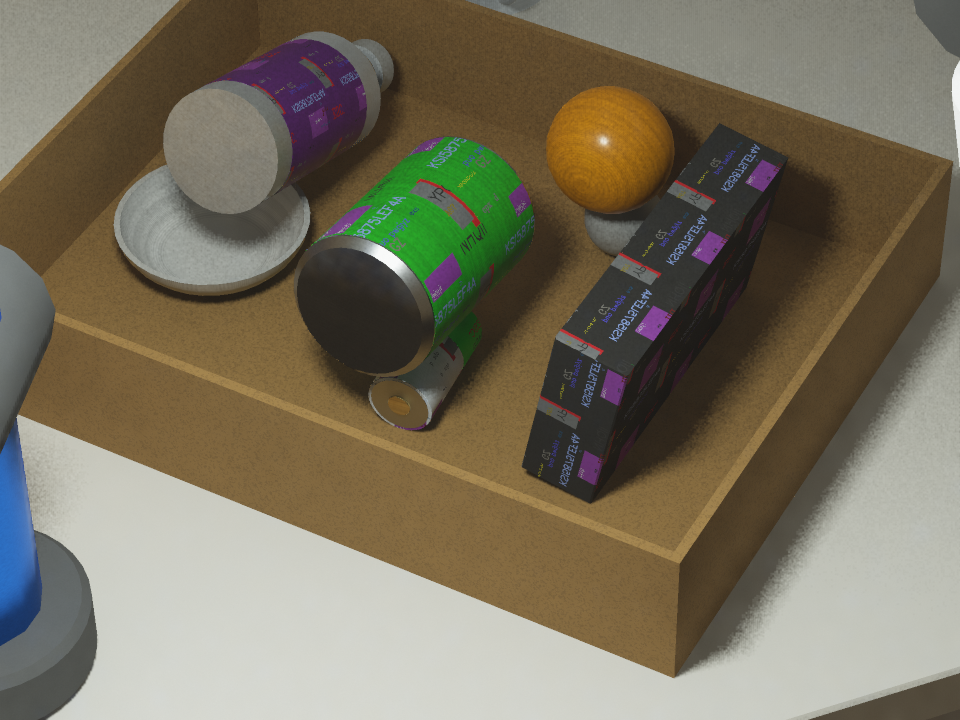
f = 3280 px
Between the bottle at [275, 119] and the bowl at [206, 238], the distance is 0.12m.
Measured point to point, the box at [652, 313] and the spot at [574, 633] are 0.15m apart.
From the lens, the bottle at [275, 119] is about 1.56m away.
Along the camera's viewing axis, the can at [414, 256] is 1.49m out.
